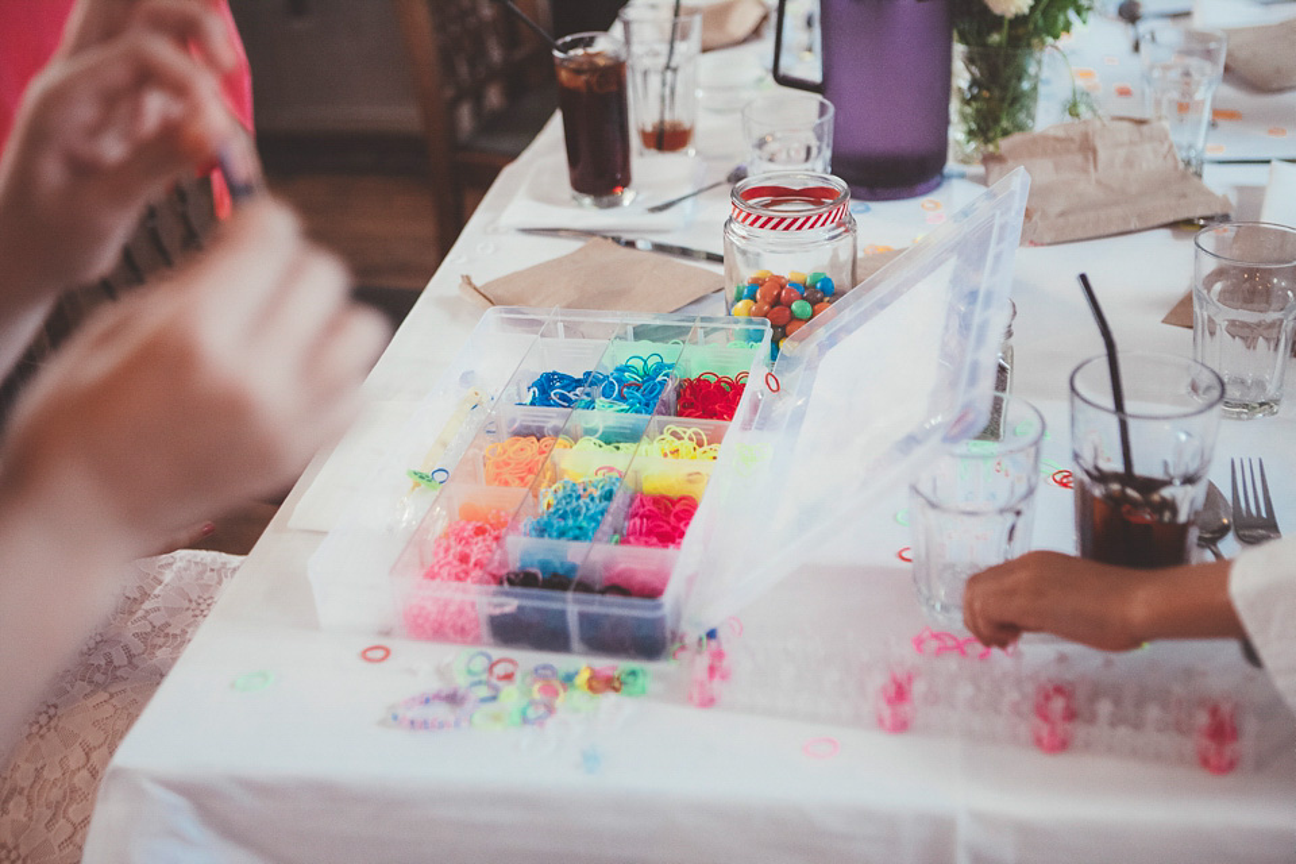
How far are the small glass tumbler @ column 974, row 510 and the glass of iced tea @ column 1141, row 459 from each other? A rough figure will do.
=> 3 inches
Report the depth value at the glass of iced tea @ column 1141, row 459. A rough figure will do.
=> 34 inches
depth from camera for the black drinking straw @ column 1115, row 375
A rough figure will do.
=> 33 inches
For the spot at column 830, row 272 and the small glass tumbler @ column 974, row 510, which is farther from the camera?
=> the spot at column 830, row 272
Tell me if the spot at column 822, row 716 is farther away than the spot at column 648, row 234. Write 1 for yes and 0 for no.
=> 0
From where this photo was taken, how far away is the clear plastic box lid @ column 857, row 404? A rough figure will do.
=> 38 inches
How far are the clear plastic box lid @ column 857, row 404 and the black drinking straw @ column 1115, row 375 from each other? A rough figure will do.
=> 6 inches
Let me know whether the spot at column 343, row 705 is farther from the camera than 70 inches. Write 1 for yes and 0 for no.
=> 0
